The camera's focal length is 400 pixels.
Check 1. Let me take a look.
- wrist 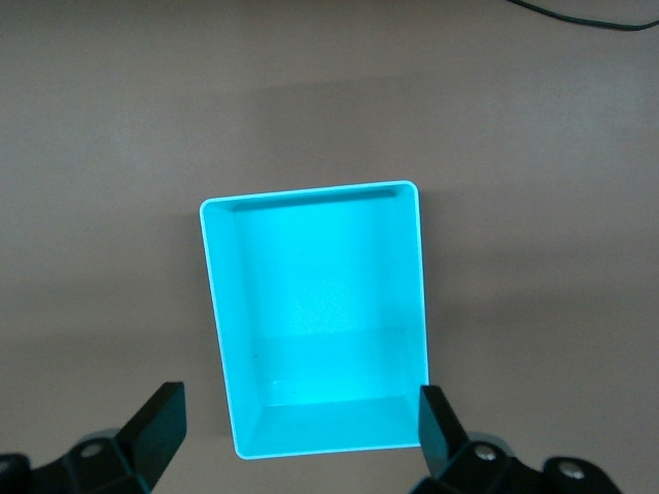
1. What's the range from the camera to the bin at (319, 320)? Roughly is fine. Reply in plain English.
538 mm from the camera.
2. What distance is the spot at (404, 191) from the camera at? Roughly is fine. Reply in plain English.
Looks like 437 mm.
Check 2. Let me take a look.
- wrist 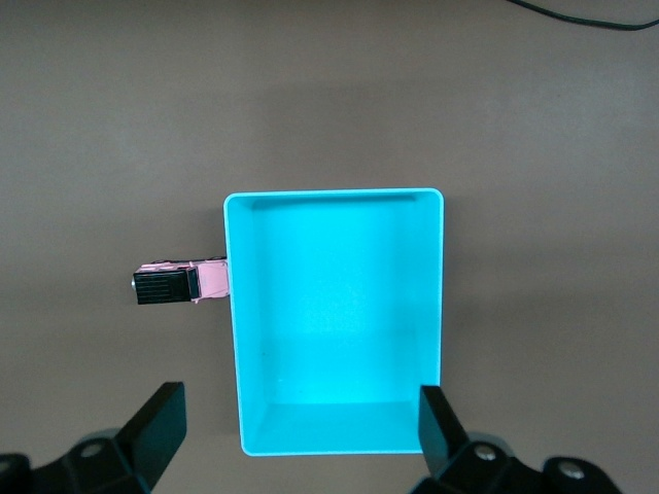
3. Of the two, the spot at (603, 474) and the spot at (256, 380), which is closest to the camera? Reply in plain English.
The spot at (603, 474) is nearer.
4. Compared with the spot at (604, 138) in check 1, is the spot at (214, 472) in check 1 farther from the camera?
Yes
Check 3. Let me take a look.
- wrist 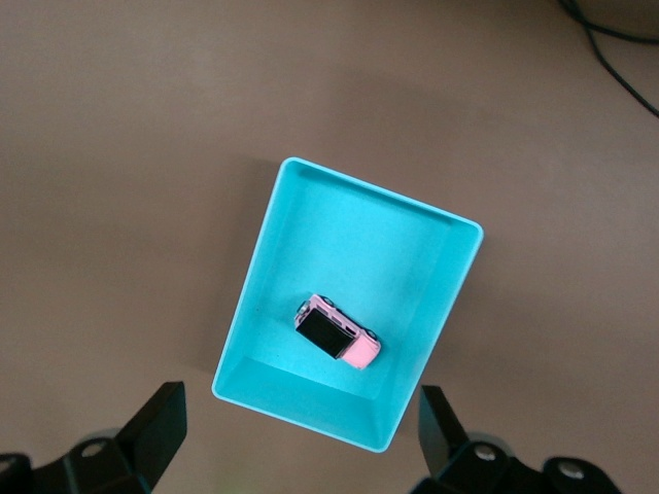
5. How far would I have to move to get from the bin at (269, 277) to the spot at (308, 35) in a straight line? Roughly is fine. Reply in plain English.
Somewhere around 319 mm.
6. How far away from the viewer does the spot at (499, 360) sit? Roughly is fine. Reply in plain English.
562 mm.
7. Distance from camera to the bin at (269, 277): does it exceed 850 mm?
No
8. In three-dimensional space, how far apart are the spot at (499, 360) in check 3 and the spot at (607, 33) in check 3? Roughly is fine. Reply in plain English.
Looks like 438 mm.
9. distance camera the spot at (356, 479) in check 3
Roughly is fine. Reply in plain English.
Around 610 mm.
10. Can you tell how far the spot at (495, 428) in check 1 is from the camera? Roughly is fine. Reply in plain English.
Roughly 555 mm.
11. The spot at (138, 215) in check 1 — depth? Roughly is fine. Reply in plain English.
Maybe 521 mm.
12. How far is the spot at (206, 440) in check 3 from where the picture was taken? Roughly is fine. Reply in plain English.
611 mm, roughly.
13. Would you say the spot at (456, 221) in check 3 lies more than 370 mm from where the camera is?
Yes
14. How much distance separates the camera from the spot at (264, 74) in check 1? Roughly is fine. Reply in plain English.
Estimated at 493 mm.
